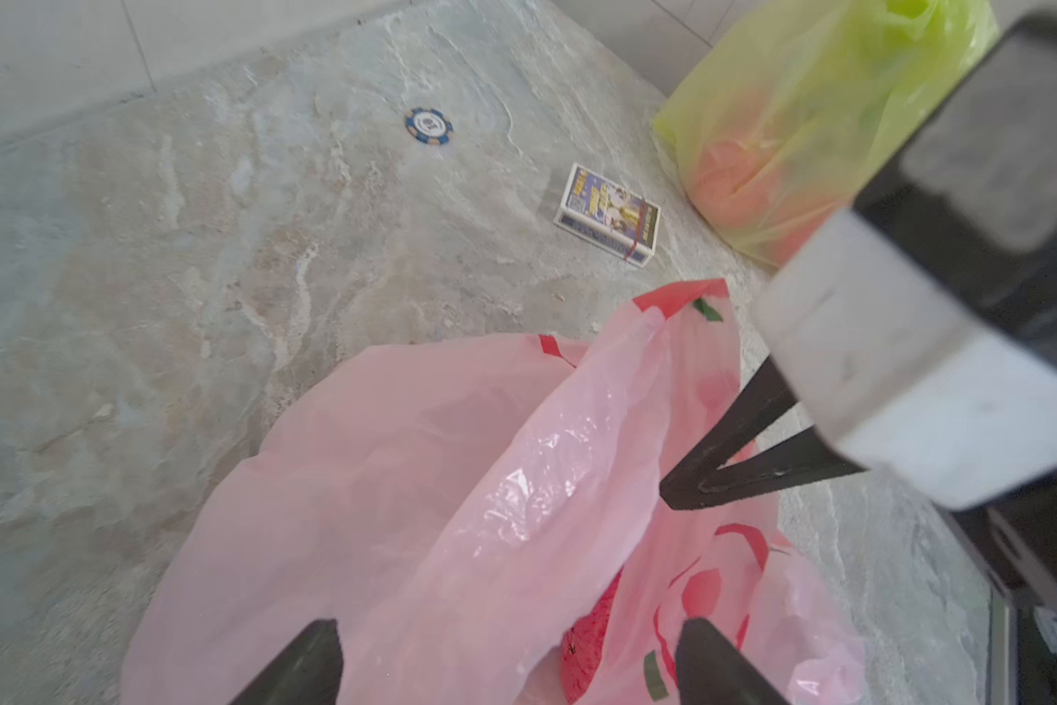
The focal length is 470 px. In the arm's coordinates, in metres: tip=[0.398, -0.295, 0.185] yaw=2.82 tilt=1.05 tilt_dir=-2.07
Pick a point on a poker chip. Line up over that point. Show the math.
Poker chip: pixel (427, 123)
Spot straight below the gripper: (417, 655)
Gap right in the picture ~ -0.031 m (as if seen from straight overhead; perspective puts the point's pixel right of the landing spot)
Gap up in the picture ~ 0.362 m
Picture right, in the arm's axes = (cos(yaw), sin(yaw)) = (cos(2.82), sin(2.82)) = (-0.949, 0.316)
Picture up, in the arm's axes = (-sin(yaw), cos(yaw)) = (-0.316, -0.949)
Move = gap right * picture right + gap up * picture up = -0.031 * (-0.949, 0.316) + 0.362 * (-0.316, -0.949) = (-0.085, -0.353) m
Goal = tip + move = (0.398, -0.295) + (-0.085, -0.353) = (0.313, -0.648) m
Distance to move = sqrt((-0.085)**2 + (-0.353)**2) = 0.363 m
Already lined up (within 0.02 m)? 0.363 >= 0.02, so no
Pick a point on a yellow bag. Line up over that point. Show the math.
Yellow bag: pixel (802, 103)
Spot straight below the gripper: (417, 655)
Gap right in the picture ~ 0.249 m
Gap up in the picture ~ 0.350 m
Picture right, in the arm's axes = (cos(yaw), sin(yaw)) = (cos(2.82), sin(2.82)) = (-0.949, 0.316)
Picture up, in the arm's axes = (-sin(yaw), cos(yaw)) = (-0.316, -0.949)
Move = gap right * picture right + gap up * picture up = 0.249 * (-0.949, 0.316) + 0.350 * (-0.316, -0.949) = (-0.347, -0.253) m
Goal = tip + move = (0.398, -0.295) + (-0.347, -0.253) = (0.051, -0.548) m
Distance to move = sqrt((-0.347)**2 + (-0.253)**2) = 0.429 m
Already lined up (within 0.02 m)? 0.429 >= 0.02, so no
